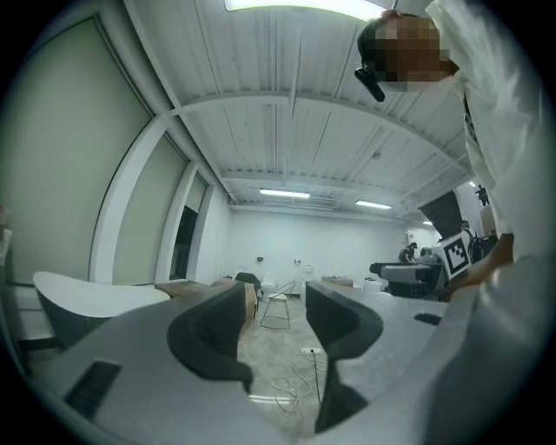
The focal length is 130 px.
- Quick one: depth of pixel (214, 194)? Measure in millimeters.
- 2839 mm
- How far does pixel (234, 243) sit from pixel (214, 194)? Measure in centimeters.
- 163.7 cm
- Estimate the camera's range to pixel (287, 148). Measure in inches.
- 71.4 in
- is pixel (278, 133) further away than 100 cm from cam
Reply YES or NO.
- YES
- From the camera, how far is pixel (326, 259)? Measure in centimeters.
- 376.9 cm
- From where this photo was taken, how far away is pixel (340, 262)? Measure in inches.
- 147.5 in
